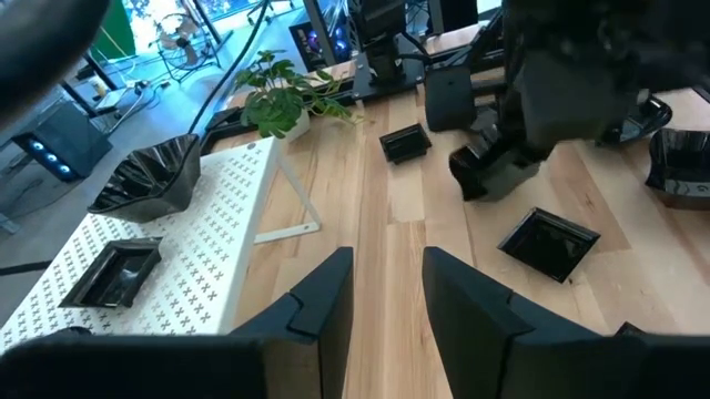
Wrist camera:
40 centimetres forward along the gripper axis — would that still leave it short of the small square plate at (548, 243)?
nope

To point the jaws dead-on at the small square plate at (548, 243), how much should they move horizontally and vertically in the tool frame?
right 0.165 metres; down 0.091 metres

